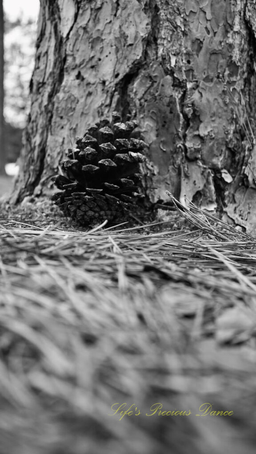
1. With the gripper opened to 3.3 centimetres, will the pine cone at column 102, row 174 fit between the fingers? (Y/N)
N
